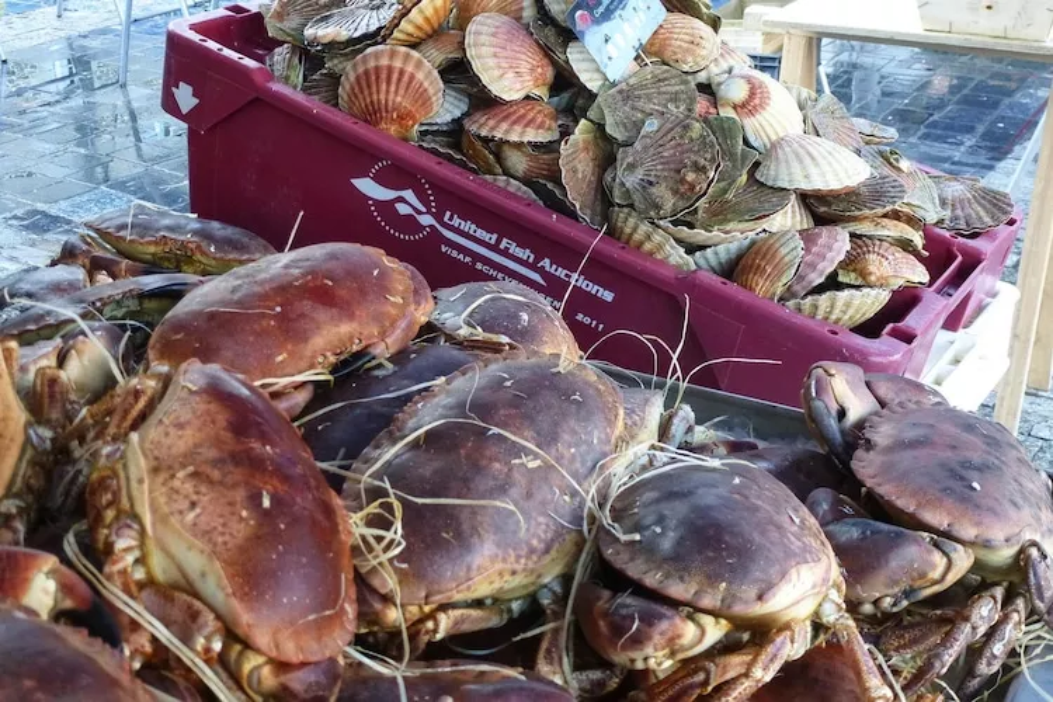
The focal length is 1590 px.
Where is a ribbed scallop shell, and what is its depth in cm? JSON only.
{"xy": [812, 166], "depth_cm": 157.0}
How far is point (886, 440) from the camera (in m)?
1.15
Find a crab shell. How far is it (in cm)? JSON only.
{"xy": [242, 515], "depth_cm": 91.4}
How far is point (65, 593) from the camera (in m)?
0.88
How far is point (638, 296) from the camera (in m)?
1.48
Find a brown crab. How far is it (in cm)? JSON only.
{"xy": [296, 316], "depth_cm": 108.1}
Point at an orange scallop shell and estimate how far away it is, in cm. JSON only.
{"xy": [391, 90], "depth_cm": 155.7}
